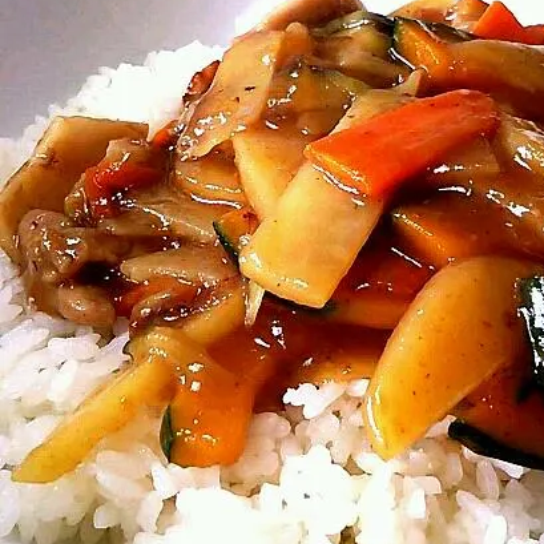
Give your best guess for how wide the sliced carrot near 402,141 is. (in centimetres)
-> 1.2 cm.
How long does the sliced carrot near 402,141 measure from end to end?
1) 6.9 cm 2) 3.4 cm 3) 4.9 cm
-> 2
